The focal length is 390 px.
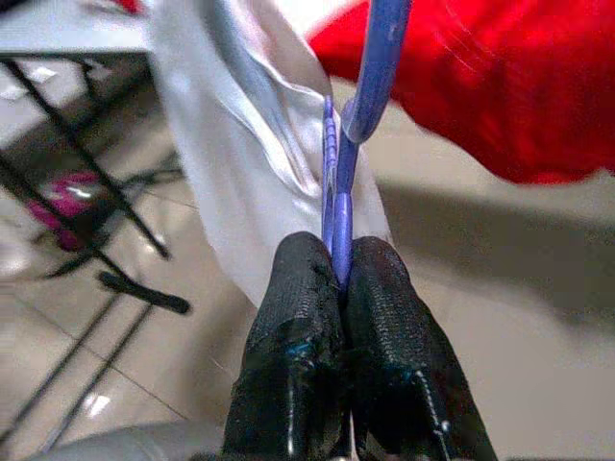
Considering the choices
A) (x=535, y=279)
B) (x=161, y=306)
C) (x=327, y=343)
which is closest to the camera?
(x=327, y=343)

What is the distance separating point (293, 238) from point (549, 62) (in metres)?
0.256

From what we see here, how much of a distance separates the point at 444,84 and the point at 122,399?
1.004m

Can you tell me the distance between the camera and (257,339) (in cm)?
6.3

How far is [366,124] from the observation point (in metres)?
0.067

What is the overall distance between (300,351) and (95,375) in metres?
1.176

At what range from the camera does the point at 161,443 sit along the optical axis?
1.294 ft

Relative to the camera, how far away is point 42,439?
93.9cm

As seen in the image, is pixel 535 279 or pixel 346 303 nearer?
pixel 346 303

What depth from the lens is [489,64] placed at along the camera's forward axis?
0.271 m

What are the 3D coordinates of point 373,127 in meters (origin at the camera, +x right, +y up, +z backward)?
(0.012, 0.017, -0.068)

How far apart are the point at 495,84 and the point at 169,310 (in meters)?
1.013

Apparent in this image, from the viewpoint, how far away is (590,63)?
242 mm

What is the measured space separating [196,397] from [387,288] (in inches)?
37.07

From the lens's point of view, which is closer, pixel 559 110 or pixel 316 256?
pixel 316 256

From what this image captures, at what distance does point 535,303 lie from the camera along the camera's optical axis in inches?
34.41

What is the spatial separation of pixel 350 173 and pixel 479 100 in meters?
0.260

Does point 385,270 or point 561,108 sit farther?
point 561,108

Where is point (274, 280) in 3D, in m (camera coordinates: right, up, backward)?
(-0.006, -0.011, -0.076)

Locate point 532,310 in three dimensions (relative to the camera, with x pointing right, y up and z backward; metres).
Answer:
(0.507, -0.187, -0.867)

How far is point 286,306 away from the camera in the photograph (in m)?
0.065

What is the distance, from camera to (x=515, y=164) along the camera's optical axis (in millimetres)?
327

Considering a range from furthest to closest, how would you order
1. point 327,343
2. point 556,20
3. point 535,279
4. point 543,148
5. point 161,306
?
1. point 161,306
2. point 535,279
3. point 543,148
4. point 556,20
5. point 327,343
